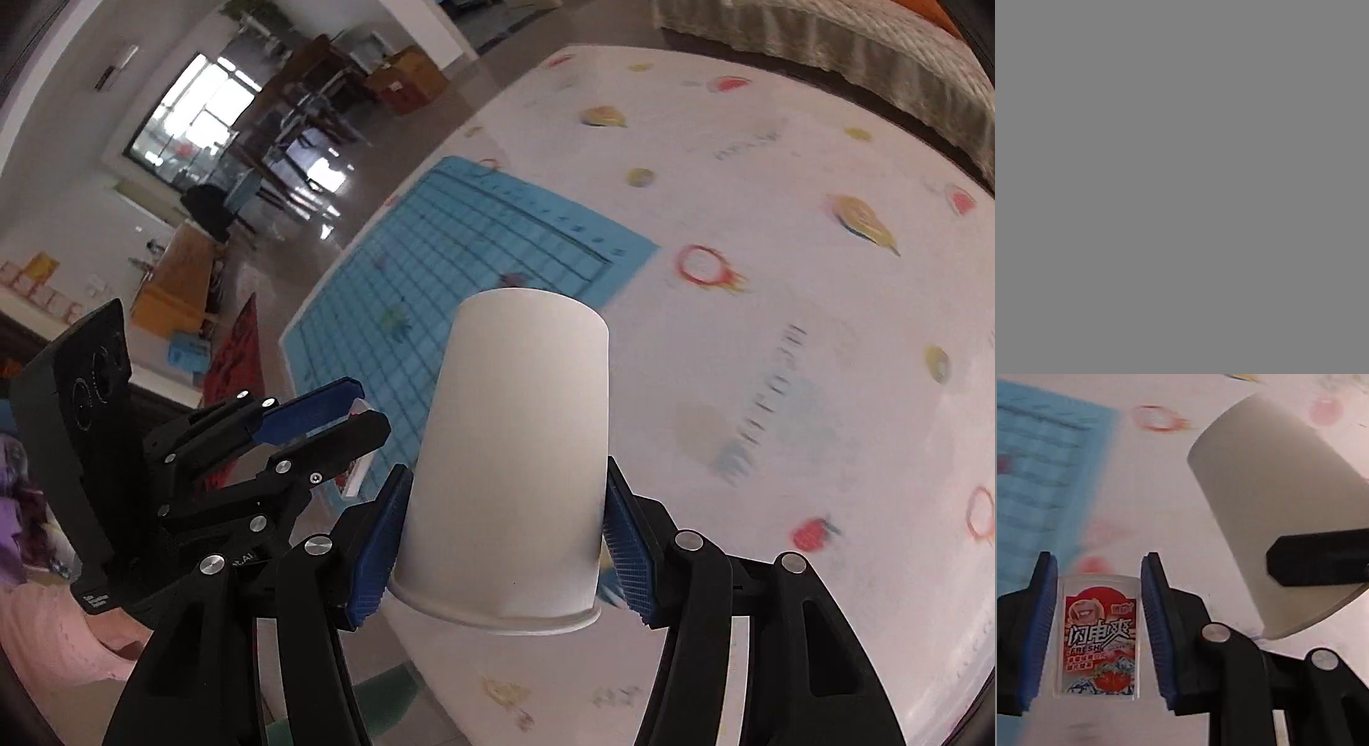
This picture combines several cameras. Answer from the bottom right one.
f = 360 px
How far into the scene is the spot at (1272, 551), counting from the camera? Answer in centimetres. 12.2 cm
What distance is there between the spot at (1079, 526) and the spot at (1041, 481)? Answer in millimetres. 47 mm
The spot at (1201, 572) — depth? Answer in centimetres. 27.4 cm
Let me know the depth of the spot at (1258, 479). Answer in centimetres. 12.9 cm
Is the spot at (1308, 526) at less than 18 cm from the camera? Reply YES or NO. YES
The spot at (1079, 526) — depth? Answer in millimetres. 251 mm
